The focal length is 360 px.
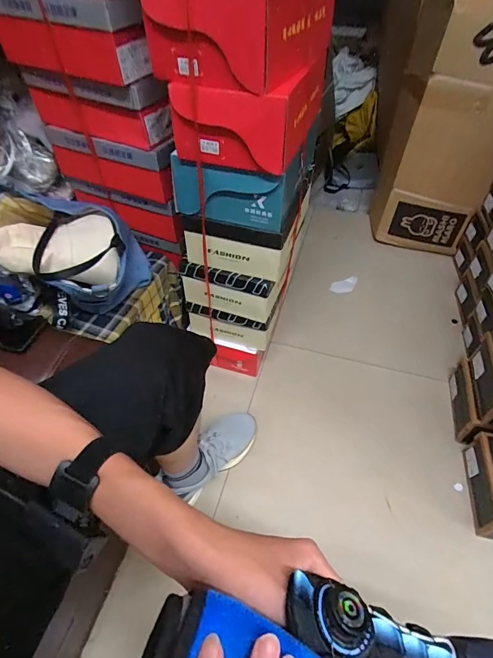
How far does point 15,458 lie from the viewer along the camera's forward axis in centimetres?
30.1

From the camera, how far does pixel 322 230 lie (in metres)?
1.420

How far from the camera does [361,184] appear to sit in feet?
5.578

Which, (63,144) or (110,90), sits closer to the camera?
(110,90)

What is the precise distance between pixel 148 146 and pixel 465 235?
106.8cm

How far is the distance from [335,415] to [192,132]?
2.407 feet

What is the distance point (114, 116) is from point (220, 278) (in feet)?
1.230

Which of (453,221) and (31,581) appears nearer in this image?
(31,581)

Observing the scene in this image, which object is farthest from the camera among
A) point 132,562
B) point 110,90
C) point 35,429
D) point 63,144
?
point 63,144

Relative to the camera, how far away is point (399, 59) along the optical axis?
1.299m

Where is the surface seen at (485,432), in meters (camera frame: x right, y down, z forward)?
(0.526, 0.228, 0.797)

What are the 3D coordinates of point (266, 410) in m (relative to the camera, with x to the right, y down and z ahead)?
(0.054, 0.217, 0.959)

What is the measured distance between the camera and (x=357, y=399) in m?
0.979

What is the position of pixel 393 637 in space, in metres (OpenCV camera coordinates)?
(0.096, 0.202, 0.237)

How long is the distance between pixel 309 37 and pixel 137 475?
0.646 metres

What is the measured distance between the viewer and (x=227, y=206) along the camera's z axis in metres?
0.672

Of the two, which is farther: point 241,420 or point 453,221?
point 453,221

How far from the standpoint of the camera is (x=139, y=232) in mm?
927

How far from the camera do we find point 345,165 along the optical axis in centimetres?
169.4

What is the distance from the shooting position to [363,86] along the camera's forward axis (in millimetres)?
1613

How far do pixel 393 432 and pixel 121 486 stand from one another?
2.638 ft

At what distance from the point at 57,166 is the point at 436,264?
4.012 ft

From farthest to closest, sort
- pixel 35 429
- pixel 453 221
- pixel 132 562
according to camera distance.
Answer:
pixel 453 221, pixel 132 562, pixel 35 429
